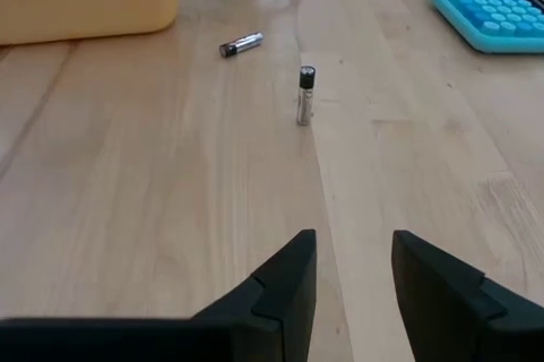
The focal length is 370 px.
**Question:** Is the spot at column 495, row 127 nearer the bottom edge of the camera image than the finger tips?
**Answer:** No.

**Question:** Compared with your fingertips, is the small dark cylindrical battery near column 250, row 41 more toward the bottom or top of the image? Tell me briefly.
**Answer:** The small dark cylindrical battery near column 250, row 41 is closer to the top edge than the fingertips.

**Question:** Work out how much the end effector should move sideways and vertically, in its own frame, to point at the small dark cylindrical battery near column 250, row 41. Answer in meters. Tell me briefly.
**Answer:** It's 0.075 meters to the left and 0.056 meters up.

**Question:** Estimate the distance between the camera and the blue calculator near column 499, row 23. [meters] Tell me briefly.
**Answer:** 0.373 meters.

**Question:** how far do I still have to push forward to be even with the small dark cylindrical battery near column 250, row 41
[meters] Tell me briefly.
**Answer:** I'd say 0.259 meters.

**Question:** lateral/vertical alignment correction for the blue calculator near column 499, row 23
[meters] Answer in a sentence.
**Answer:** The move is 0.171 meters to the right and 0.074 meters up.

